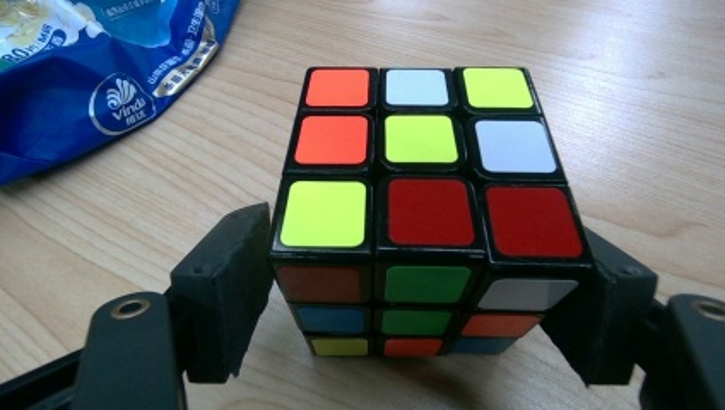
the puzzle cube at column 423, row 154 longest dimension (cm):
7
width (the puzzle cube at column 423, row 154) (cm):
5
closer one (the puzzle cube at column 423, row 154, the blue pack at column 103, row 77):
puzzle cube
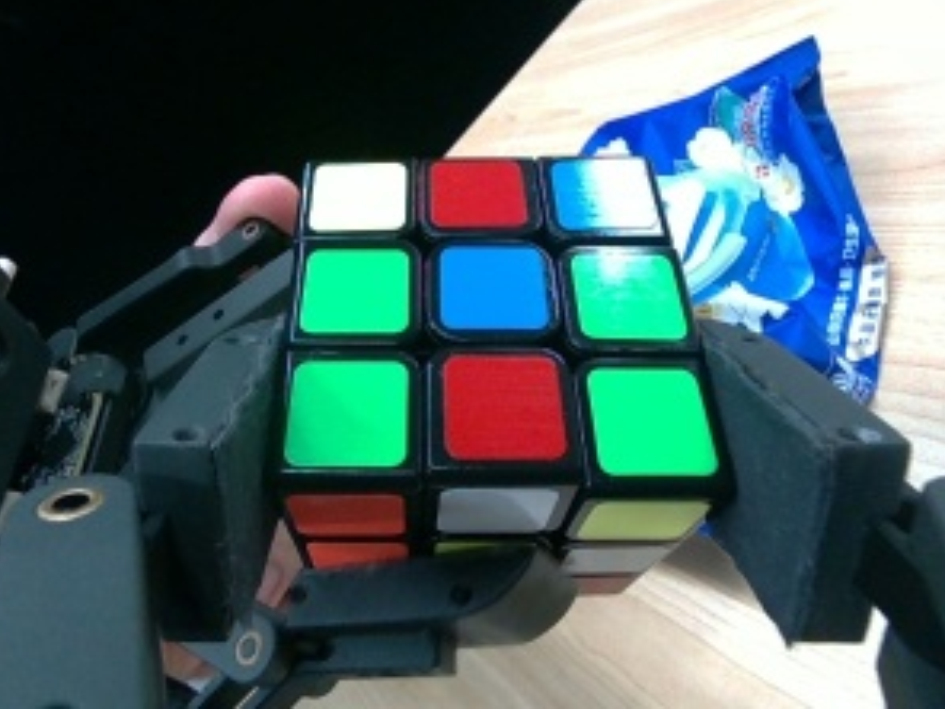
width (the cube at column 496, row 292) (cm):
5
